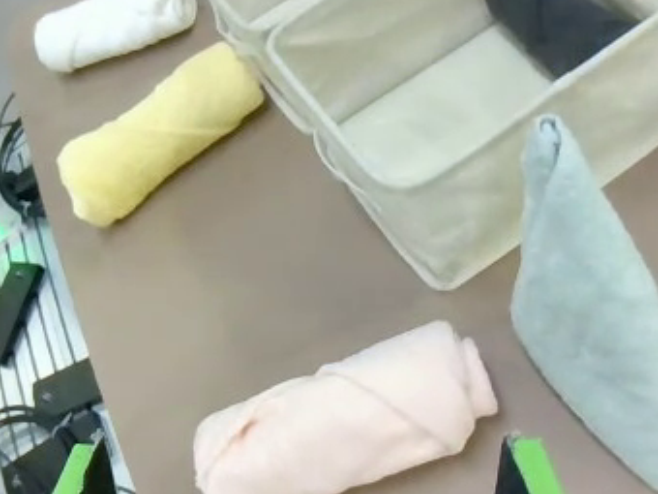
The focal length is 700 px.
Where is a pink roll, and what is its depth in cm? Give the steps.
Position in the image: (391, 409)
Edges: (196, 480), (484, 372)
Span in the image = sqrt((484 - 196)**2 + (480 - 372)**2) = 308 px
Actual span ~ 21.2 cm
Depth = focal length * actual span / span in the image = 700 * 21.2 / 308 = 48.2 cm
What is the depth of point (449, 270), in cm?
52.7
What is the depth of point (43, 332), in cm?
89.9
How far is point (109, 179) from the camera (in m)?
0.677
